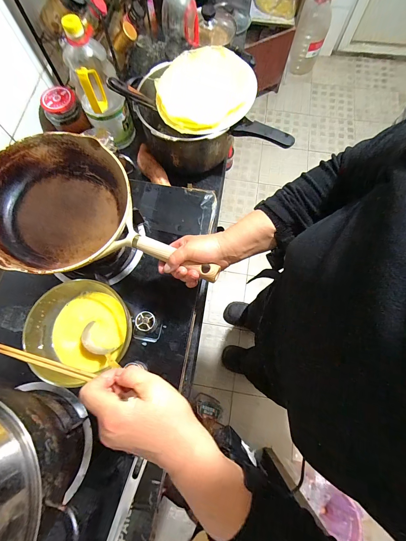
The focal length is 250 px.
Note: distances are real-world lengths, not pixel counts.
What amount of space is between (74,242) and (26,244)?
90 millimetres

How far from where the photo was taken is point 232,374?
1265 mm

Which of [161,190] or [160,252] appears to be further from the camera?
[161,190]

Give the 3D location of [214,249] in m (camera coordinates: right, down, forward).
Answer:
(0.018, -0.033, 0.391)

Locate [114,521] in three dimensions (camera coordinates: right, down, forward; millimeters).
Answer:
(-145, 413, 415)

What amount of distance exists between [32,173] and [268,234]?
471 mm

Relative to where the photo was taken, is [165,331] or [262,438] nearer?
[165,331]

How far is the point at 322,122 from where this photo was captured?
1637 millimetres

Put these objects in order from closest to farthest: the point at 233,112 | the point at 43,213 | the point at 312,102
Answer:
1. the point at 43,213
2. the point at 233,112
3. the point at 312,102

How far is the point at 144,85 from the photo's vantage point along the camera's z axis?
60.5cm

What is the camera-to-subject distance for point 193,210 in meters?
0.57

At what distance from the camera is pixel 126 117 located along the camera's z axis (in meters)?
0.67

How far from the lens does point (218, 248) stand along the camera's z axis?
0.39 metres

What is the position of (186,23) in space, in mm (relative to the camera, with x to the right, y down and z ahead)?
(-43, -657, 670)

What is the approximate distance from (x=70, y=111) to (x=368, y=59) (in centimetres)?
209.7

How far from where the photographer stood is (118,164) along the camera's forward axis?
1.511ft

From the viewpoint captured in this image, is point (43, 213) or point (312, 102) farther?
point (312, 102)

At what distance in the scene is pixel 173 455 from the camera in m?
0.23

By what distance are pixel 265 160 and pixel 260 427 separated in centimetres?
143.0

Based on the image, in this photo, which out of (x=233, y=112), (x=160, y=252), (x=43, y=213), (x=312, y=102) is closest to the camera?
(x=160, y=252)

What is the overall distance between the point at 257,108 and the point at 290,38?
0.38m

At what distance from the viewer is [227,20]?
0.79 metres

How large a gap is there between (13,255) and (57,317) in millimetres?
135
